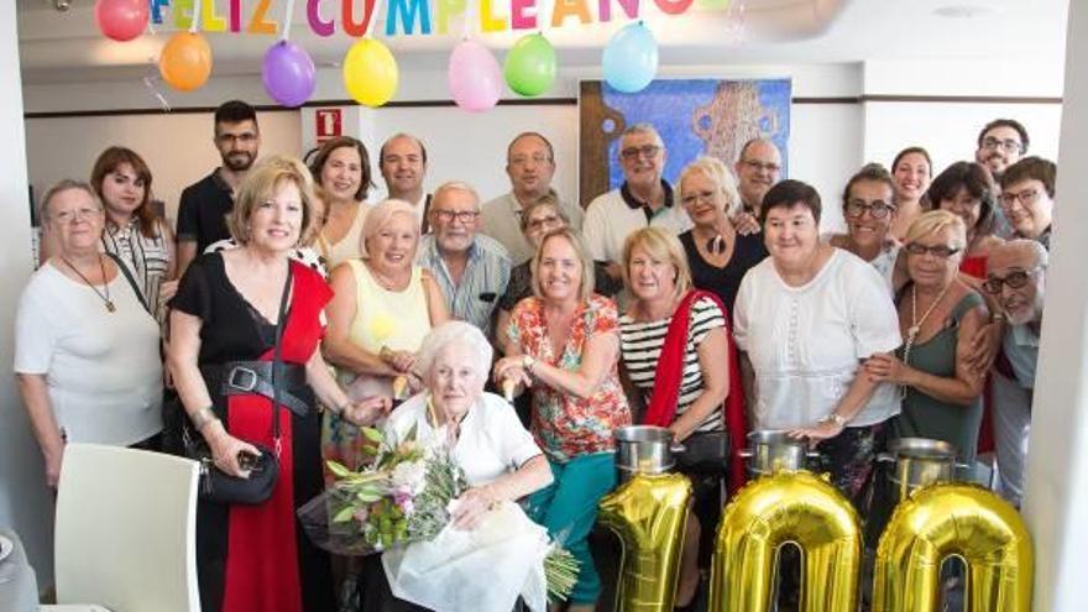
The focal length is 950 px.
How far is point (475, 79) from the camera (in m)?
3.740
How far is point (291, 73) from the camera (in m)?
3.842
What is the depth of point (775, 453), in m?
2.479
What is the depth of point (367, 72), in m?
3.654
